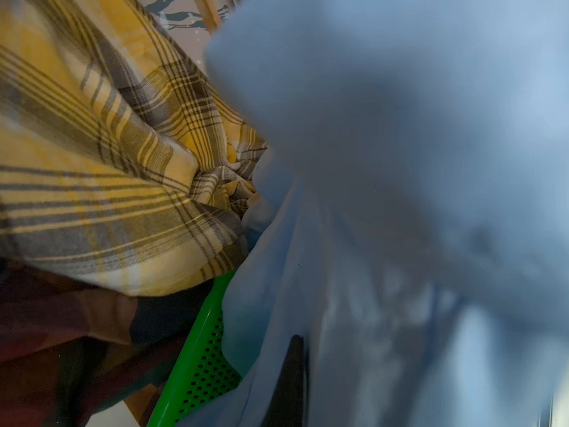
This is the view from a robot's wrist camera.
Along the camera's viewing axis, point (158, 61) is 324 mm out.
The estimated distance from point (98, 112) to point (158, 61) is 142 mm.
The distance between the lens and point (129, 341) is 175 mm.
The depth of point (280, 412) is 61 mm.
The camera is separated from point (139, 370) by 242 mm.
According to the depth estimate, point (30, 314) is 130 mm from the camera.
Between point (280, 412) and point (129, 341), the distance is 158 mm.
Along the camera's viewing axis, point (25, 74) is 162 mm out.
